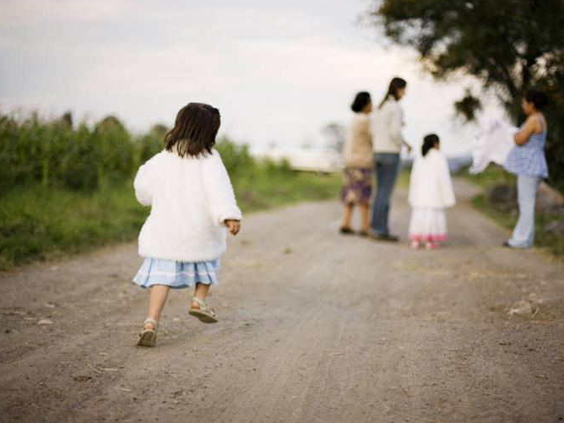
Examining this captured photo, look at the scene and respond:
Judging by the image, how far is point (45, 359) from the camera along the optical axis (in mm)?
3478

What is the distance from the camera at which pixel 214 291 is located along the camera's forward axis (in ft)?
18.4

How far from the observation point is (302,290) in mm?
5786

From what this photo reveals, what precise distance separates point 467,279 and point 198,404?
398 centimetres

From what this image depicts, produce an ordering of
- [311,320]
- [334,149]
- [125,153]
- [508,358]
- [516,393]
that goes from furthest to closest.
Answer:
[334,149]
[125,153]
[311,320]
[508,358]
[516,393]

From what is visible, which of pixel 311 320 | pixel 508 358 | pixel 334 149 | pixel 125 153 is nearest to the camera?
pixel 508 358

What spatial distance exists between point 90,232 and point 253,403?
523cm

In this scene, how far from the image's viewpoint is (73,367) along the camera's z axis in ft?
11.1

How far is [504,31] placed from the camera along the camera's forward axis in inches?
487

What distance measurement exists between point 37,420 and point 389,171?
724 cm

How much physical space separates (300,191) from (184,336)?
14.5 m

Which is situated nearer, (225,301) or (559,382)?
(559,382)

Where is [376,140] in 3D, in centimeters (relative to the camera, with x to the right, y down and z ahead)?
(151, -114, 914)

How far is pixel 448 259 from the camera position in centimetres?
744

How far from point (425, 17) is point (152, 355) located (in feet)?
41.9

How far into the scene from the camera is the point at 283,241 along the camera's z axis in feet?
28.9

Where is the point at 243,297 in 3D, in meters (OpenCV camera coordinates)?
(-0.37, 0.82, 5.44)

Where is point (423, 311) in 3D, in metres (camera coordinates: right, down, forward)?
(1.23, 0.87, 4.96)

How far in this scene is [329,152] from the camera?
28420mm

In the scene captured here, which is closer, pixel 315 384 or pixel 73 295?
pixel 315 384

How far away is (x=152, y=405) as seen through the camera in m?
2.93

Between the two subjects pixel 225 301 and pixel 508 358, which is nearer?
pixel 508 358

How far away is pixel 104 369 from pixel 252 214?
8802 millimetres
